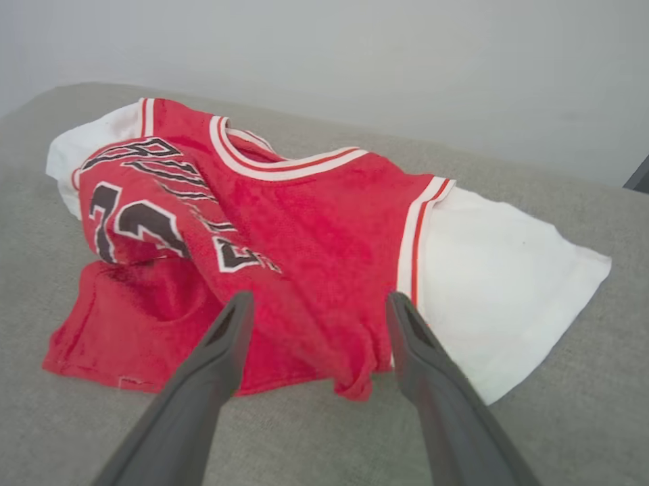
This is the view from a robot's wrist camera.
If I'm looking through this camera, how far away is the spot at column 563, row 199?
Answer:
Approx. 26.3cm.
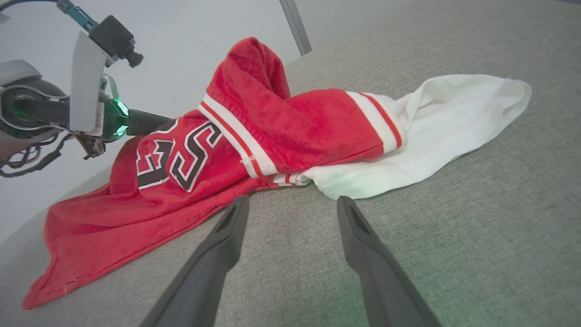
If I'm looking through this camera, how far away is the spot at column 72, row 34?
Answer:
Approx. 43.9cm.
